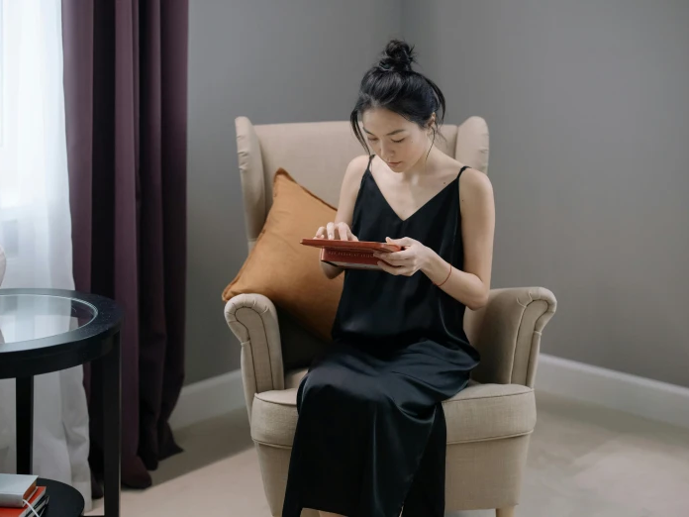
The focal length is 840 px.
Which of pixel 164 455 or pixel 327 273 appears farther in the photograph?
pixel 164 455

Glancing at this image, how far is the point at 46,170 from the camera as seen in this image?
2.20m

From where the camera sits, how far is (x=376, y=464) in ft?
5.83

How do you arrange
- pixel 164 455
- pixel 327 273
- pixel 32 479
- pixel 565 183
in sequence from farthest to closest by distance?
pixel 565 183 > pixel 164 455 > pixel 327 273 > pixel 32 479

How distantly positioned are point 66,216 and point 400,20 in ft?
6.04

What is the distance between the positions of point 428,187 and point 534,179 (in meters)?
1.20

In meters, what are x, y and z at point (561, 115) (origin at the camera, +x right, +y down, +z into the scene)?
(0.80, -0.53, 3.09)

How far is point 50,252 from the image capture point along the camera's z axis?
2.23 m

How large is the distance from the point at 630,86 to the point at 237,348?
1.68 meters

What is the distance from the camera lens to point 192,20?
8.94ft

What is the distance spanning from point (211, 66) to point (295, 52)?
1.34 feet

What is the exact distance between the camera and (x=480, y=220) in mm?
2065

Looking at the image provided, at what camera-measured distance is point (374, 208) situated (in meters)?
2.15

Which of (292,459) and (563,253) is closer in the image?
(292,459)

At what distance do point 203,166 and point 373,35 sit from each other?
39.6 inches

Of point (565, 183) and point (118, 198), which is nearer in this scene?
point (118, 198)

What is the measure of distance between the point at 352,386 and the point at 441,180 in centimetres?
61

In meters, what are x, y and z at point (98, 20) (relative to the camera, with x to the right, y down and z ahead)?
(-0.66, -0.64, 2.28)

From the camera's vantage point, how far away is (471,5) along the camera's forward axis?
3.29 metres

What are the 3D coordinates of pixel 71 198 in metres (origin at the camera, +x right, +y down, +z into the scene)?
(-0.72, -0.16, 2.23)

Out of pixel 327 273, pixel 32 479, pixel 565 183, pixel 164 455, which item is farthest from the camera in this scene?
pixel 565 183

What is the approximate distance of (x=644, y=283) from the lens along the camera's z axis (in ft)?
9.78

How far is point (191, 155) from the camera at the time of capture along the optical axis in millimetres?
2825
